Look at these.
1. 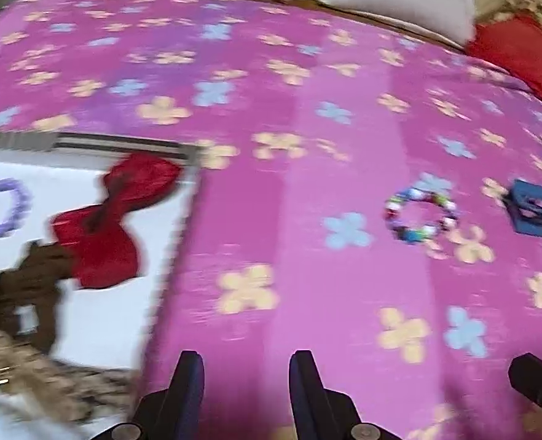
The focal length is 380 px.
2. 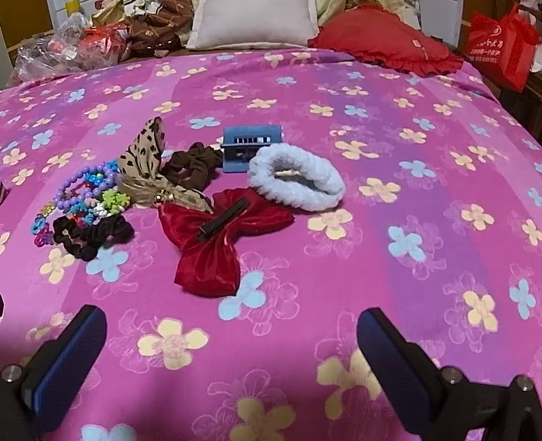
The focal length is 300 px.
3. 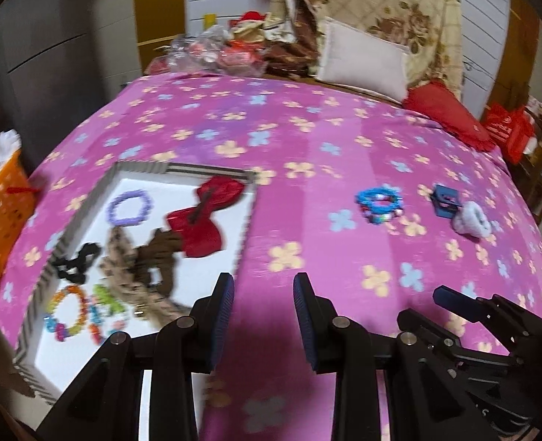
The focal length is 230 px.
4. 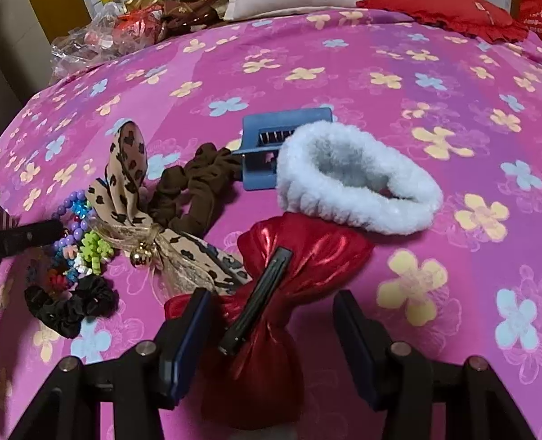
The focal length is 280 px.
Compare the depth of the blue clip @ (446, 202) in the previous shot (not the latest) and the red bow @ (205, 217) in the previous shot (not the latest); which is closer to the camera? The red bow is closer.
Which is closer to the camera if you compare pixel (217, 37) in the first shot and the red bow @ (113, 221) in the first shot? The red bow @ (113, 221) in the first shot is closest.
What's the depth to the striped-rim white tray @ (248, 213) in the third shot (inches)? That's 11 in.
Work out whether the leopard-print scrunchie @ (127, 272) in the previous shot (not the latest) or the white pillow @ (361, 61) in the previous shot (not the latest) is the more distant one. The white pillow.
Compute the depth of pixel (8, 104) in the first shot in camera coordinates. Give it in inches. 14 in from the camera.
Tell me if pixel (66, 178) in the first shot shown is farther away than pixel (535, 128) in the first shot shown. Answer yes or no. No
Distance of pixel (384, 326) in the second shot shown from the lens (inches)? Roughly 4 in.
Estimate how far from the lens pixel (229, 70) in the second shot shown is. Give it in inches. It's roughly 19 in from the lens.
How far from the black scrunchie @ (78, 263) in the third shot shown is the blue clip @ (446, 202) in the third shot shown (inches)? The distance is about 21 in.
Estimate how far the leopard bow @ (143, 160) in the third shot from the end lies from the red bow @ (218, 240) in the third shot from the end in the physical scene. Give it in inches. roughly 4 in
